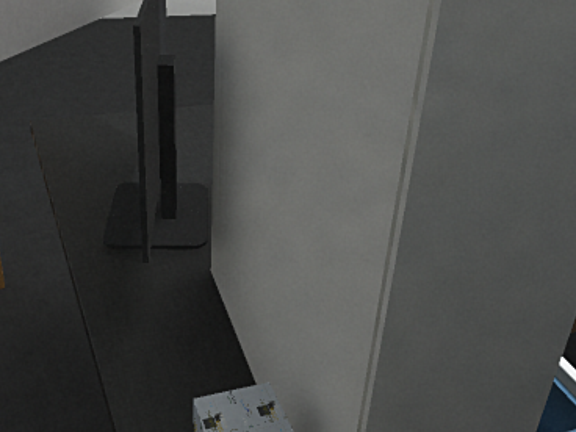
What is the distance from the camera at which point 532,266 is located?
49.7 centimetres

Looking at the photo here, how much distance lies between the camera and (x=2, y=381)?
1.650 meters

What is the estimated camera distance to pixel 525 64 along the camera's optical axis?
1.327 ft

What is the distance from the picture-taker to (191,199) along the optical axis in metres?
1.210

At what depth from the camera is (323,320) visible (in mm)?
583

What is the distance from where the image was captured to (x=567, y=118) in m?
0.436

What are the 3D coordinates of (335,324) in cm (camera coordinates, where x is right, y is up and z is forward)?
(3.9, -9.0, 55.6)

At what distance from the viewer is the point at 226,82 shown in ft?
2.712

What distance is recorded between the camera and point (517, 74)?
0.406 m

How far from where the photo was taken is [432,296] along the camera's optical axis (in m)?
0.478

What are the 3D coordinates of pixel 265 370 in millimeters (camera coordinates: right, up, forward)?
(-27, -180, 786)
